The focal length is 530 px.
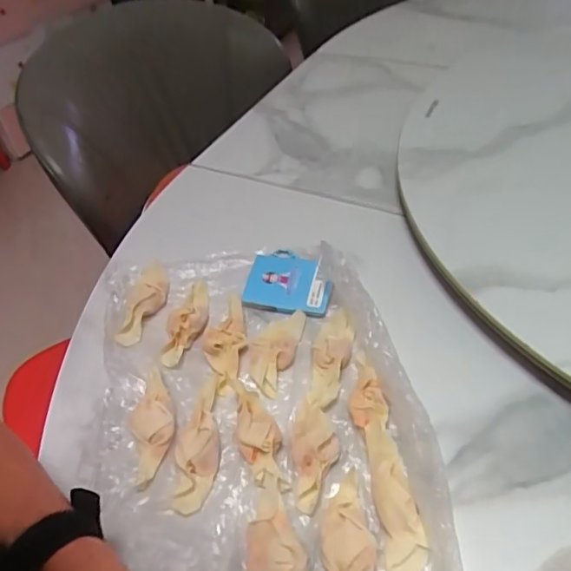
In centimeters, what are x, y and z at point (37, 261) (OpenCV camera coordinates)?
(-90.0, -8.7, 191.0)

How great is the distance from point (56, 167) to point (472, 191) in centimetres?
56.0

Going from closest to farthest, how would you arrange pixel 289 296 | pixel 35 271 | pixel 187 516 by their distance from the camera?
1. pixel 187 516
2. pixel 289 296
3. pixel 35 271

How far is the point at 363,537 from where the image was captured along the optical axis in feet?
1.015

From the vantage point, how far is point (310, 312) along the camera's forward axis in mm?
452

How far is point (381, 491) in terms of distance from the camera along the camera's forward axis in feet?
1.089

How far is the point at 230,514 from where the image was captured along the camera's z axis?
34.1 centimetres

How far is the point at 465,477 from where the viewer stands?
34.8 cm

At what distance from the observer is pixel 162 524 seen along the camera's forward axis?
343 millimetres

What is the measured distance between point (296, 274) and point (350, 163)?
0.645ft

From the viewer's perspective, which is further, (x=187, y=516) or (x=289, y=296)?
(x=289, y=296)

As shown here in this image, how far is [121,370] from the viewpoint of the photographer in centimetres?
42.7

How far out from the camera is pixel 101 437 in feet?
1.280

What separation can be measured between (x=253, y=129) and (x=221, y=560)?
1.757 feet

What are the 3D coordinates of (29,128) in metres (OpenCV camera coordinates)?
(-0.366, -0.224, 0.751)

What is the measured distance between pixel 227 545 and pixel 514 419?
0.216 meters

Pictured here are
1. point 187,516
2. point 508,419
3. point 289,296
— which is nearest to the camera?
point 187,516

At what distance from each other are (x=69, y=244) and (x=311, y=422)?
5.738 feet

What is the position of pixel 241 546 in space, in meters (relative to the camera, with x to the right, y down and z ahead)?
(-0.027, 0.162, 0.327)

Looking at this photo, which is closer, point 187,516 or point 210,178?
point 187,516

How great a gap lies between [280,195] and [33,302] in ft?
5.205

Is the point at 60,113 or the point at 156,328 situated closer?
the point at 156,328

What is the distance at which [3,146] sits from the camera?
2.026m
